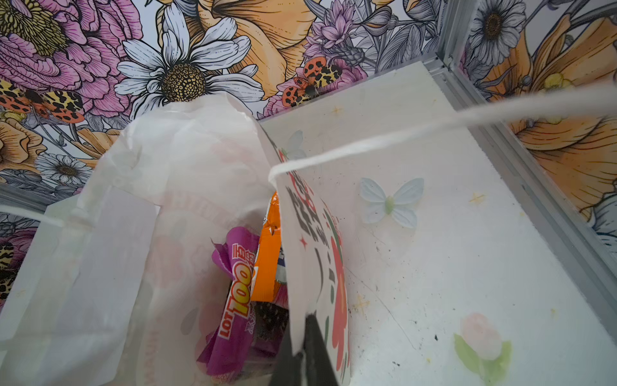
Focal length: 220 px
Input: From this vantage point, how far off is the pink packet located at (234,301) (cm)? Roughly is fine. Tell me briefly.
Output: 21 centimeters.
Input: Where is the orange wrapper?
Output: Inside the white bag
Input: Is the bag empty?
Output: No, there are colourful wrapped items inside it.
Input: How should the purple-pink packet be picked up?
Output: Grip it gently so the soft wrapper isn't torn and whatever is inside isn't crushed.
